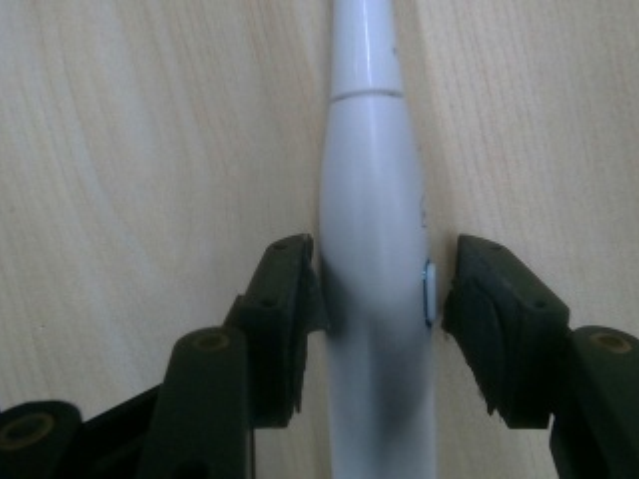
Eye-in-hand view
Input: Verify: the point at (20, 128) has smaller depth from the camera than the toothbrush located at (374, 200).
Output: no
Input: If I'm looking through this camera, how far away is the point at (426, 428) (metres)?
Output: 0.092 metres
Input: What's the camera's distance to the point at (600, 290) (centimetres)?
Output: 10.8 centimetres
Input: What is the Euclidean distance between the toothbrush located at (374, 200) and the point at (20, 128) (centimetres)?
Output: 9.8 centimetres
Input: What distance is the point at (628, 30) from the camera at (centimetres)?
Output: 9.8 centimetres
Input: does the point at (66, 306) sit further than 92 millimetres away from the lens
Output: yes
